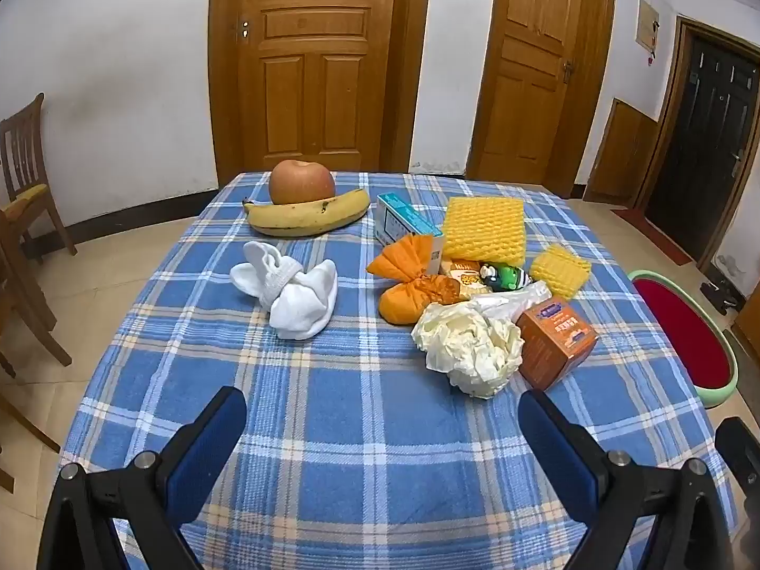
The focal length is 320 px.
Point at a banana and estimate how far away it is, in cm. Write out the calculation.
Position in the image: (299, 220)
Opposite edges: (306, 202), (309, 236)
Size in pixels = √((309 - 306)² + (236 - 202)²) = 34 px
Real size ≈ 3.5 cm
Distance from the camera = focal length × real size / size in pixels = 320 × 3.5 / 34 = 32.9 cm
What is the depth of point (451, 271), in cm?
27.1
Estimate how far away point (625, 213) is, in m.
2.155
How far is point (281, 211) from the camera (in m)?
0.310
